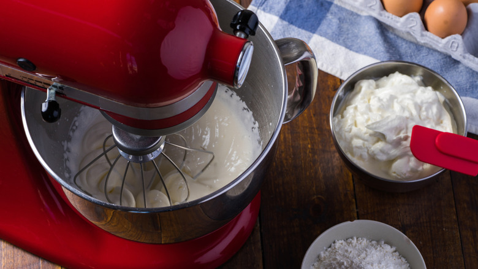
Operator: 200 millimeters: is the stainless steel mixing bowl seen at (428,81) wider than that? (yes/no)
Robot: No.
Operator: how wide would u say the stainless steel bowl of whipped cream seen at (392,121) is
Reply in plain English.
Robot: The breadth of the stainless steel bowl of whipped cream seen at (392,121) is about 126 millimeters.
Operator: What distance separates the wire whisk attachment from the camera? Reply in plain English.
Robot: The distance between the lens and the wire whisk attachment is 598 millimeters.
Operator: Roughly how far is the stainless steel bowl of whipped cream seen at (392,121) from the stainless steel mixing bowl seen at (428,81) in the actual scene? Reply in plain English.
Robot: Going straight from the stainless steel bowl of whipped cream seen at (392,121) to the stainless steel mixing bowl seen at (428,81) covers 81 millimeters.
